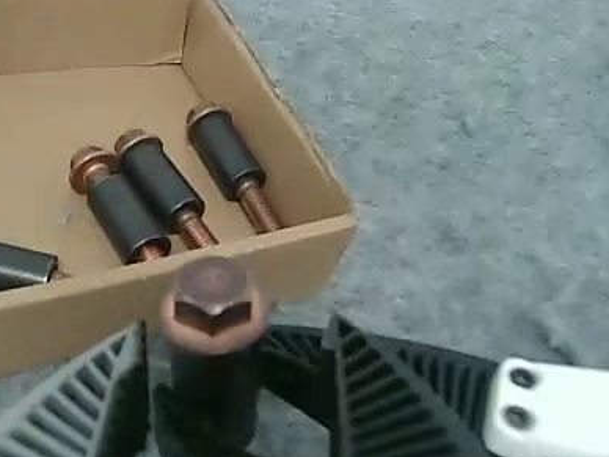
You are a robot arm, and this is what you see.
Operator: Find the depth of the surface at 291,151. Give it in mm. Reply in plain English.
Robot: The surface at 291,151 lies at roughly 274 millimetres from the camera.
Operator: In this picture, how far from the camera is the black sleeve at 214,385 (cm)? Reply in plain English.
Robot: The distance from the camera to the black sleeve at 214,385 is 12.9 centimetres.
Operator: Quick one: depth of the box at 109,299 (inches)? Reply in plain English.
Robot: The box at 109,299 sits 8.0 inches from the camera.
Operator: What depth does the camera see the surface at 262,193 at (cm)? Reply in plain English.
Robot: In this image, the depth of the surface at 262,193 is roughly 28.1 centimetres.
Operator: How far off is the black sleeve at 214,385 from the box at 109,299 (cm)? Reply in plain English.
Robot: Measured in 3D, the distance from the box at 109,299 to the black sleeve at 214,385 is 8.5 centimetres.
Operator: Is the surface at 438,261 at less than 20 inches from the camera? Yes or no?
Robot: Yes
